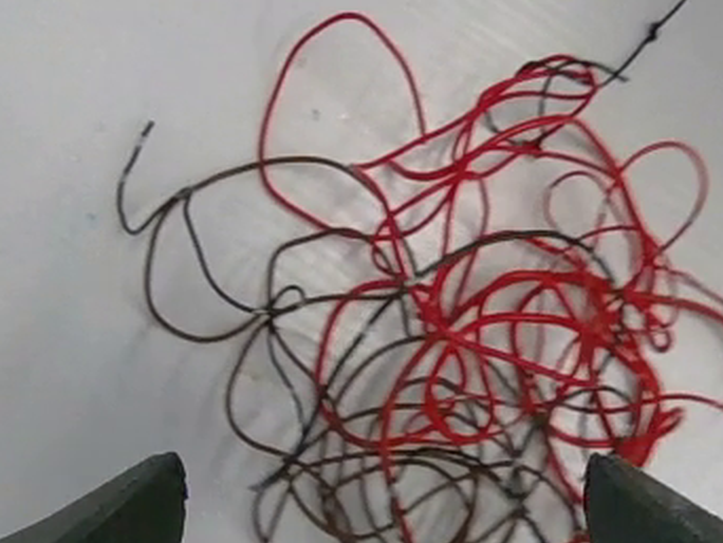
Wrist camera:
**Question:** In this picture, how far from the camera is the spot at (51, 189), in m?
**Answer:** 0.264 meters

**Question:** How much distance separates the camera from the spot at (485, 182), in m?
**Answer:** 0.282 meters

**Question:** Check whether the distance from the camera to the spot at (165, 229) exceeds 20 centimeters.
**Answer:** yes

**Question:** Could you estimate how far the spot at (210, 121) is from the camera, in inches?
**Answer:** 10.7 inches

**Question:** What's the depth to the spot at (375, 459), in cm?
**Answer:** 26.8 centimeters

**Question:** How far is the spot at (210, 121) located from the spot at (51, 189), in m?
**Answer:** 0.053 meters

